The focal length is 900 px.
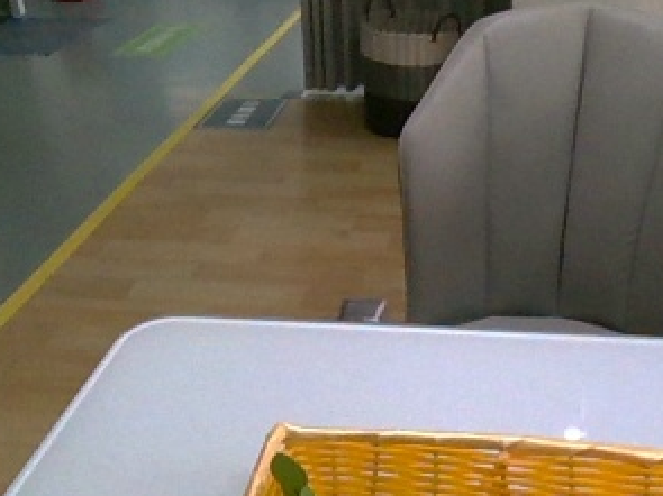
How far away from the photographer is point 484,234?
3.855 feet

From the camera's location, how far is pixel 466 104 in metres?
1.101

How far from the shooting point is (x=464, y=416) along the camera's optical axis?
700 millimetres

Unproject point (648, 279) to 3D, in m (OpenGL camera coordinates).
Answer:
(0.397, -0.038, -1.095)

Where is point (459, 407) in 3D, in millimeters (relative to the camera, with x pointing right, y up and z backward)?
(103, -128, -710)

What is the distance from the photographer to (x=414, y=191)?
1.129 metres

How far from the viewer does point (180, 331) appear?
2.773 ft

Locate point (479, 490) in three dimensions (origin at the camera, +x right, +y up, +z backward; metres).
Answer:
(0.091, -0.150, -0.536)

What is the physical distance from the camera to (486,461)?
21.06 inches

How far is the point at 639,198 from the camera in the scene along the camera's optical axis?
3.523ft

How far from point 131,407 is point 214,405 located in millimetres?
67

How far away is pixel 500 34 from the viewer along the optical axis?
1.092 m

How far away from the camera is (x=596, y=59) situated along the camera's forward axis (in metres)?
1.070
